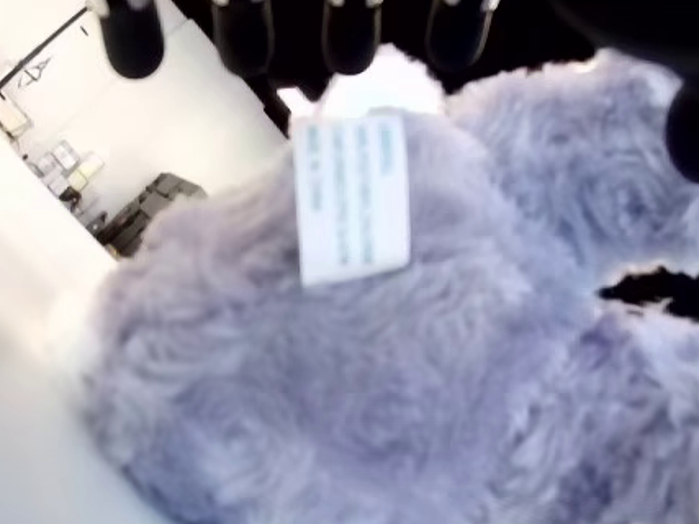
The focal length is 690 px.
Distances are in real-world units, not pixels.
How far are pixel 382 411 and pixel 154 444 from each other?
0.133 feet

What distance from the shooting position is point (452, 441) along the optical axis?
107 millimetres

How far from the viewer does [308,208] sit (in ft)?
0.35

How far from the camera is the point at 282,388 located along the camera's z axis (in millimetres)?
109

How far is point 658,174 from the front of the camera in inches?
4.38

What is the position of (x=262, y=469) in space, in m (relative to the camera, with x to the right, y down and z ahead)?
(-0.014, 0.034, 0.110)

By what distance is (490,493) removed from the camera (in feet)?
0.36

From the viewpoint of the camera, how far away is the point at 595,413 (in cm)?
10.4

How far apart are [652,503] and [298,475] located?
0.06 m

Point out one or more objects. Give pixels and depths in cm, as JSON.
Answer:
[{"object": "white sewn tag", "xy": [349, 197], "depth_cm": 10.8}]

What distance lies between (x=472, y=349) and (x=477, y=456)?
0.02 metres

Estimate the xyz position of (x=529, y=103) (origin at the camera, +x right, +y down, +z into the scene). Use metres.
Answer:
(0.034, -0.030, 0.124)

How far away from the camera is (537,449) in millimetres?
106

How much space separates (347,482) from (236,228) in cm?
4.8

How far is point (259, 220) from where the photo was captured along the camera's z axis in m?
0.12
